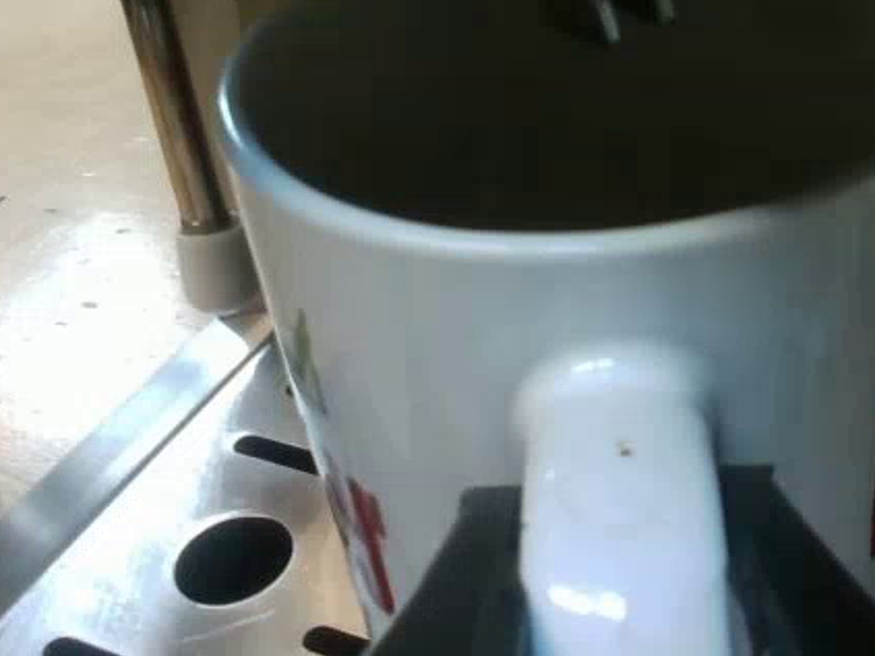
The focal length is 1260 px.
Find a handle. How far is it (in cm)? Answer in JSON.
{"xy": [625, 553], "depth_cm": 9.1}
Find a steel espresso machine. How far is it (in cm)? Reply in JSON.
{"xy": [160, 601], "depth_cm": 19.9}
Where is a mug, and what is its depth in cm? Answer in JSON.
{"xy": [574, 270], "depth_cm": 10.9}
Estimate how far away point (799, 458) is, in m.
0.130
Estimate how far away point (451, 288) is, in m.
0.112
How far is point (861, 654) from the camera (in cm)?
7.7
